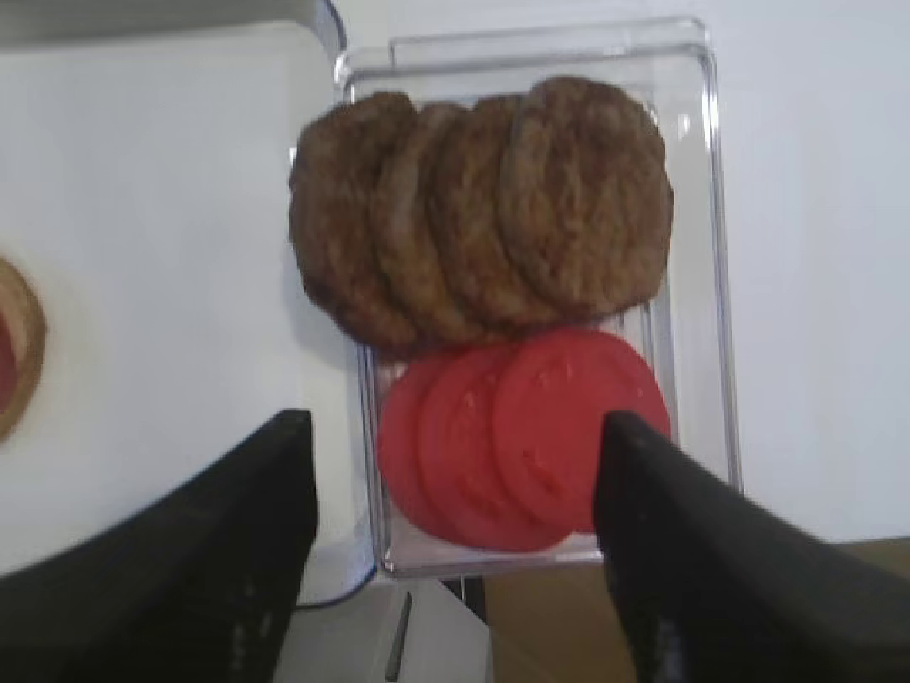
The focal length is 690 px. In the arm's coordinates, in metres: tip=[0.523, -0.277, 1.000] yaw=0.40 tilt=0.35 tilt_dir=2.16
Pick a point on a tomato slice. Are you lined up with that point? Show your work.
Tomato slice: pixel (573, 376)
Spot straight below the gripper: (477, 375)
Offset right in the image ≈ 0.036 m
Offset up in the image ≈ -0.001 m
Image right, in the arm's axes = (cos(yaw), sin(yaw)) = (cos(0.40), sin(0.40)) = (0.921, 0.389)
Image up, in the arm's axes = (-sin(yaw), cos(yaw)) = (-0.389, 0.921)
Move = offset right × image right + offset up × image up = 0.036 × (0.921, 0.389) + (-0.001) × (-0.389, 0.921) = (0.034, 0.013) m
Target = tip + move = (0.523, -0.277) + (0.034, 0.013) = (0.557, -0.264) m
Length of the move = √(0.034² + 0.013²) = 0.036 m
Lined up (within 0.02 m)? 0.036 ≥ 0.02, so no
